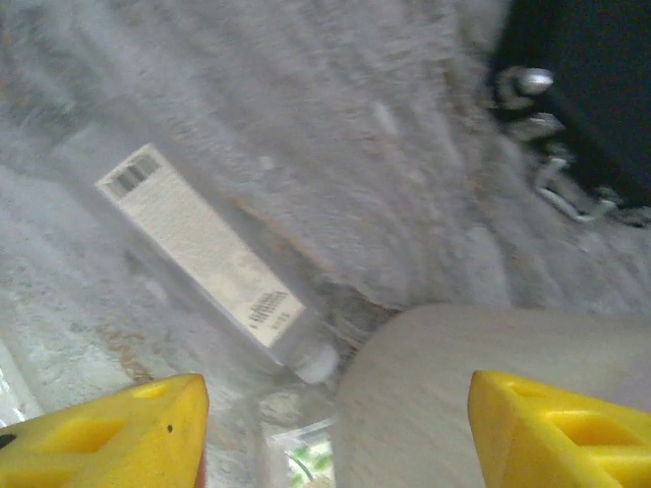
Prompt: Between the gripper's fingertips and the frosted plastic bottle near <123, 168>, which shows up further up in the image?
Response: The frosted plastic bottle near <123, 168> is further up in the image.

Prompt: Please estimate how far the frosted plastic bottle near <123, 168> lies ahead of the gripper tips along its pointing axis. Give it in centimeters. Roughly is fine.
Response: The frosted plastic bottle near <123, 168>: 12 cm.

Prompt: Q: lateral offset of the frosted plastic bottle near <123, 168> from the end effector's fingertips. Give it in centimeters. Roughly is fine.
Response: For the frosted plastic bottle near <123, 168>: 11 cm left.

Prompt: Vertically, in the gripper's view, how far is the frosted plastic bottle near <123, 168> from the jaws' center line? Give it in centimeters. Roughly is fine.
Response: Estimate: 2 cm up.

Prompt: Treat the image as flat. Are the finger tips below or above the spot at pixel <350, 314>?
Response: In the image, the finger tips are below the spot at pixel <350, 314>.

